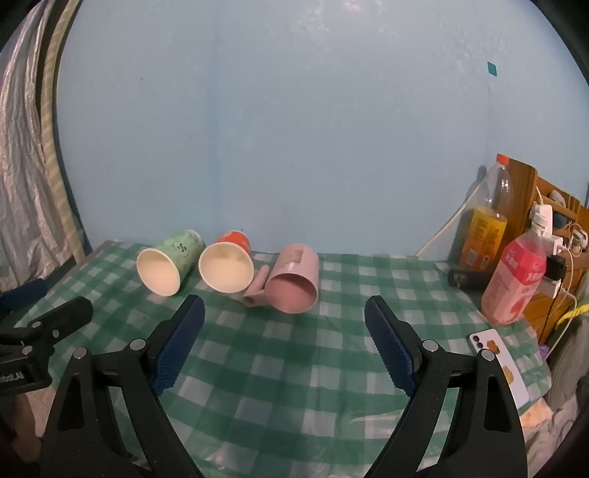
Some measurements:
Taking 65cm as the threshold, is the spot at (420, 250) beyond it from the camera? Return a boolean.
Answer:
False
Give me the range from the camera to the spot at (310, 405).
Answer:
18.9cm
Going by depth from the camera, is the spot at (440, 167) the nearer one relative to the spot at (390, 363)? Return a boolean.
Answer:
False
Taking 15cm as the threshold, is the spot at (227, 343) beyond it from the camera? Return a boolean.
Answer:
True
Any idea how far the spot at (310, 405) is from the spot at (163, 80)?
Answer:
56.6cm
